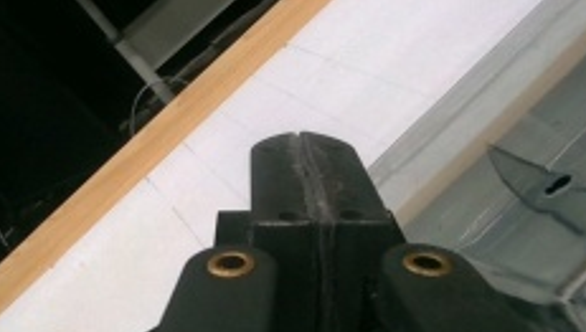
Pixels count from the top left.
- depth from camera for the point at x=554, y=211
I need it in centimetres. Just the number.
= 18.3
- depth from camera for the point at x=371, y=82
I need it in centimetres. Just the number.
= 28.5
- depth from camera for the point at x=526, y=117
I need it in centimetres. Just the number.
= 18.9
